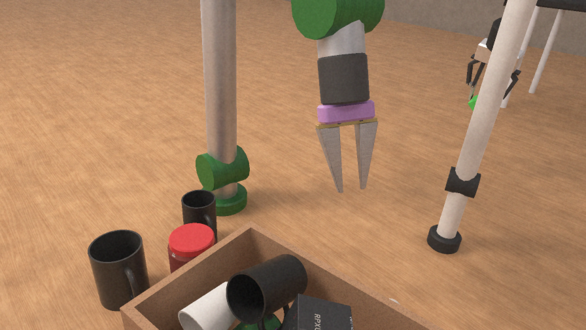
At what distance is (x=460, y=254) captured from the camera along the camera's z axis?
841 mm

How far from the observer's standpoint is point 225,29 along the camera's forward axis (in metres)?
0.724

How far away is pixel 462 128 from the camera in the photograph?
4.902 ft

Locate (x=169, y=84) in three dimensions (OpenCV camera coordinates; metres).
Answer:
(-0.564, -0.370, 1.745)

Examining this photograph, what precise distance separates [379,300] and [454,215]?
335mm

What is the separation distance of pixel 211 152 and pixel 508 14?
2.020 feet

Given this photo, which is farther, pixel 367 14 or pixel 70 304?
pixel 70 304

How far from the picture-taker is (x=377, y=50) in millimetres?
2678

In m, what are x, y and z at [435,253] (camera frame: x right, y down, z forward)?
(0.313, 0.194, 0.839)

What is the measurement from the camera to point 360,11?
0.500 meters

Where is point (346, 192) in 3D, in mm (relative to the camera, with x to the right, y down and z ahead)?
(146, 75, 1032)

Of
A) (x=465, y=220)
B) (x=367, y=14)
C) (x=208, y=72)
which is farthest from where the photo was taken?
(x=465, y=220)

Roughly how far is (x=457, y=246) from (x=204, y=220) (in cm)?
54.3

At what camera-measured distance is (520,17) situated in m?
0.589

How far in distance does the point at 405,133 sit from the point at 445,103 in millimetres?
458

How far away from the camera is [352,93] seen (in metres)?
0.519

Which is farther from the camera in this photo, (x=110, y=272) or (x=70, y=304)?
(x=70, y=304)

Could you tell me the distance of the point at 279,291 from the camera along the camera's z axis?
1.756 ft

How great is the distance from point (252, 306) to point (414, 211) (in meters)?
0.557

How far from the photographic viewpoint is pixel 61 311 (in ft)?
2.130

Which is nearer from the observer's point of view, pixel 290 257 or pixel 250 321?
pixel 250 321

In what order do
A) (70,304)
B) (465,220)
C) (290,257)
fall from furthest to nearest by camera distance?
(465,220) > (70,304) > (290,257)

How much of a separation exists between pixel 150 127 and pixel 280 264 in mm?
933
